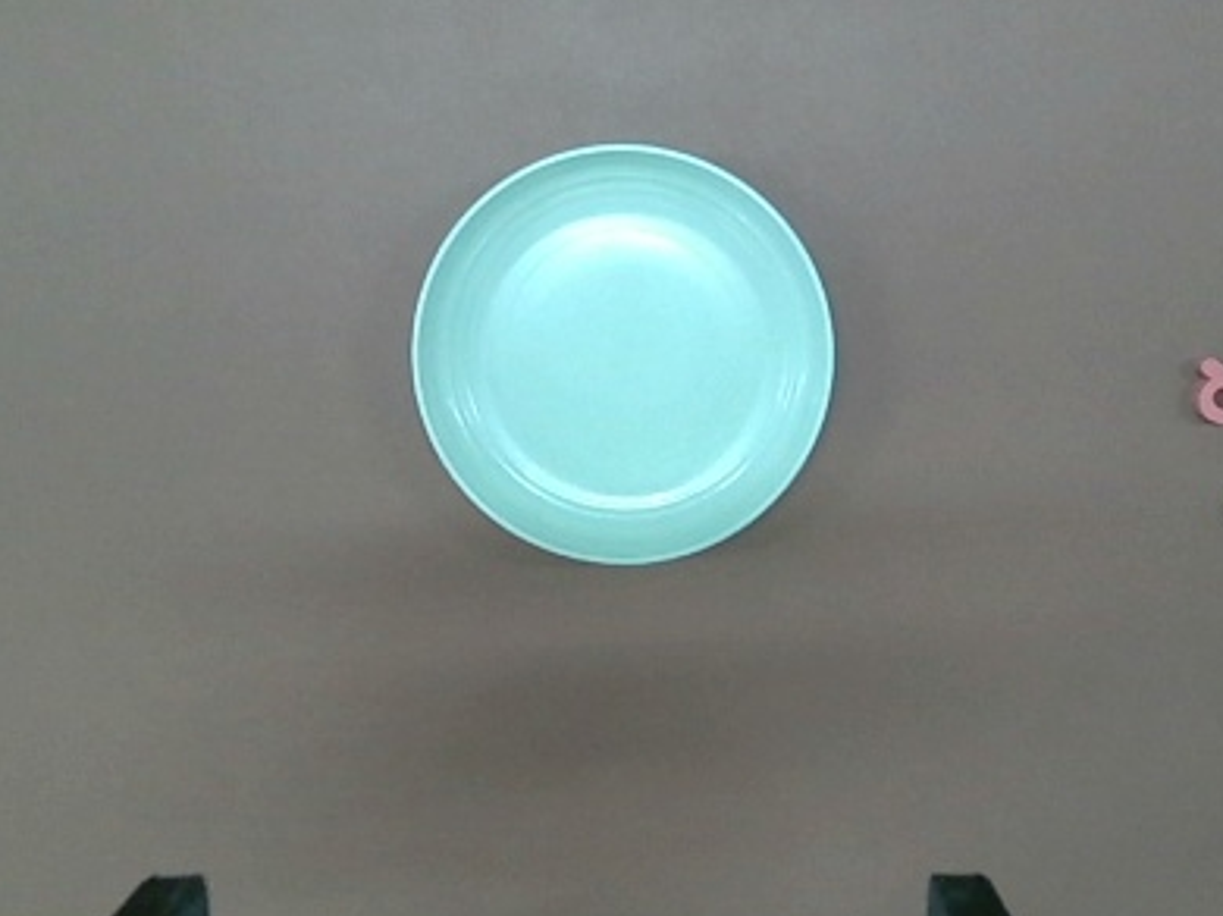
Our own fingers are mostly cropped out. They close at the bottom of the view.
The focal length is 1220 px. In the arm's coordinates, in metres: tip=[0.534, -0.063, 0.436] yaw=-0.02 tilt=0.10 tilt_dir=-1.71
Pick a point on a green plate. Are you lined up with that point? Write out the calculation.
Green plate: at (628, 352)
Going straight down, the gripper lands at: (638, 405)
Offset right in the picture ≈ -0.004 m
Offset up in the picture ≈ 0.025 m
Picture right, in the arm's axes = (cos(yaw), sin(yaw)) = (cos(-0.02), sin(-0.02)) = (1.000, -0.020)
Picture up, in the arm's axes = (-sin(yaw), cos(yaw)) = (0.020, 1.000)
Move = offset right * picture right + offset up * picture up = -0.004 * (1.000, -0.020) + 0.025 * (0.020, 1.000) = (-0.004, 0.025) m
New position = tip + move = (0.534, -0.063) + (-0.004, 0.025) = (0.530, -0.038) m
Distance to move = sqrt((-0.004)^2 + 0.025^2) = 0.025 m
Lined up (within 0.02 m)? 0.025 >= 0.02, so no
